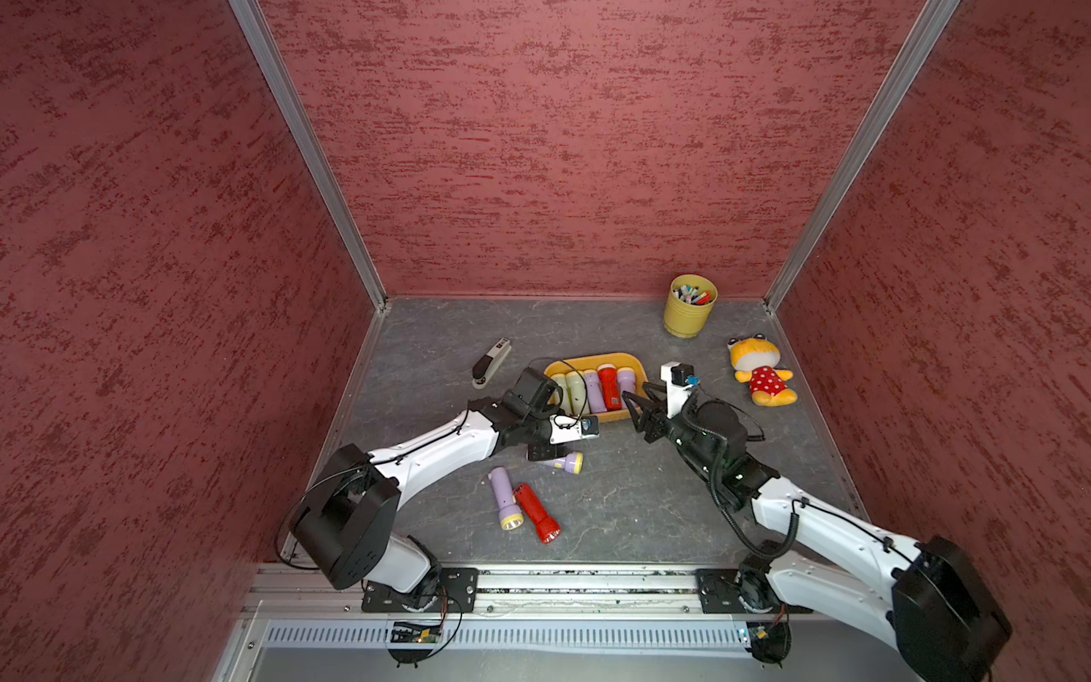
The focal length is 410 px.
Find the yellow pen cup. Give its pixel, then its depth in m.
(689, 307), 1.034 m
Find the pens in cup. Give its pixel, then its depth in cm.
(693, 296), 109.9 cm
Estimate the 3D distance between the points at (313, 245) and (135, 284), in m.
0.423
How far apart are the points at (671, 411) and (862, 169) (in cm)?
72.2
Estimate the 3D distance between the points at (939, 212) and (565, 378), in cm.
78.4
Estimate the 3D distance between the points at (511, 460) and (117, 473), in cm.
61.1
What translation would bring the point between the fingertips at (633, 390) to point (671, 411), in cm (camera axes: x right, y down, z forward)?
5.3, 2.6, -7.8
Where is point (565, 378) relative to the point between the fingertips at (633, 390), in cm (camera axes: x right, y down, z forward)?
-13.0, -0.3, 19.9
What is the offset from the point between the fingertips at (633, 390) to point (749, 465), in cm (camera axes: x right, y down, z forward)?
15.1, 9.4, -16.4
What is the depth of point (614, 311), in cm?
121.1
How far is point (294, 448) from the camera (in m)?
0.875
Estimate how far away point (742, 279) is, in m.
1.216
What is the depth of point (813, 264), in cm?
108.9
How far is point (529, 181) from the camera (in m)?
0.967
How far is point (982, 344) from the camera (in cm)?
65.5
